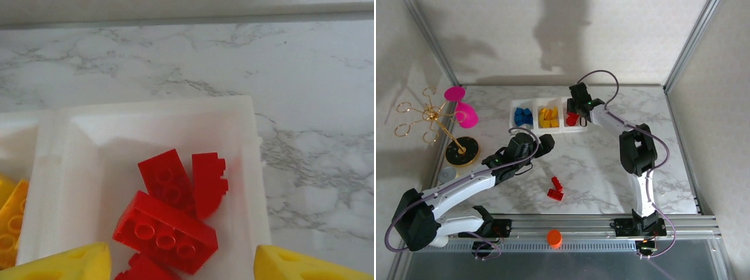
> What distance along the pointing axis separates the jaws from the red legos seen at x=166, y=232?
(A) 3.0 centimeters
(B) 1.5 centimeters
(C) 11.2 centimeters
(D) 5.8 centimeters
D
> The gripper must shift which way to line up with the red legos seen at x=166, y=232, left or right?
(A) right
(B) left
B
